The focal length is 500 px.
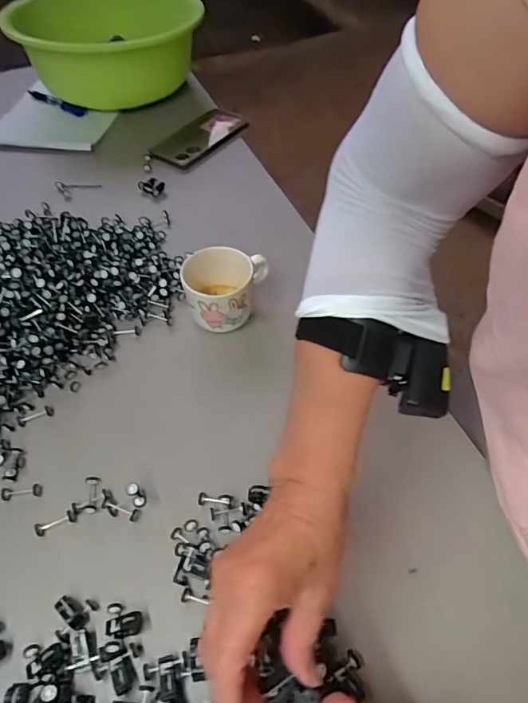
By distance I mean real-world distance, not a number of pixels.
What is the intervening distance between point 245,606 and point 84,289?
385mm

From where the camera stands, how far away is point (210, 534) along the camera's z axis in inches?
16.06

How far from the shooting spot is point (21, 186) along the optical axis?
0.663m

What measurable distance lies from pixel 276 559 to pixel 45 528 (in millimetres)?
237

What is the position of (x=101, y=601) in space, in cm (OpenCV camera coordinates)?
(-12.3, 19.0, 37.7)

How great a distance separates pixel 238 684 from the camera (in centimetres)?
25.4

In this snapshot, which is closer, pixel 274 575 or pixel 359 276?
pixel 274 575

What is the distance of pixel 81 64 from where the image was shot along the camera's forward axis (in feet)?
2.425

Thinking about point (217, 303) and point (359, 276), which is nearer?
point (359, 276)

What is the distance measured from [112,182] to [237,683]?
634 mm

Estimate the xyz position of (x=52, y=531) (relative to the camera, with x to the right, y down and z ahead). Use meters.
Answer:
(-0.175, 0.149, 0.411)

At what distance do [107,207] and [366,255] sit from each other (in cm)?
47.8

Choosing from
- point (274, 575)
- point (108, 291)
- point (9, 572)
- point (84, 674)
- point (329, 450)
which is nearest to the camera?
point (274, 575)

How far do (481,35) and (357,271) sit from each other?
0.132m

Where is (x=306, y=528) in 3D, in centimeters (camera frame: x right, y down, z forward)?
(2.5, 10.2, 28.5)

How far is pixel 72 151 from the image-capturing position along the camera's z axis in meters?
0.737

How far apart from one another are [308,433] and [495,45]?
0.218 metres

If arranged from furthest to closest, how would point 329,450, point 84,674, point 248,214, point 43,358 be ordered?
point 248,214
point 43,358
point 84,674
point 329,450

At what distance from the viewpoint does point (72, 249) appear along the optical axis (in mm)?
544

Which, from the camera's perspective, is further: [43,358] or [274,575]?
[43,358]

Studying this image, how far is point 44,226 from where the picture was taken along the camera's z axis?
538 mm

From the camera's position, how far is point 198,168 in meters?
0.698

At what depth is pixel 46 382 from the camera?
0.497 meters
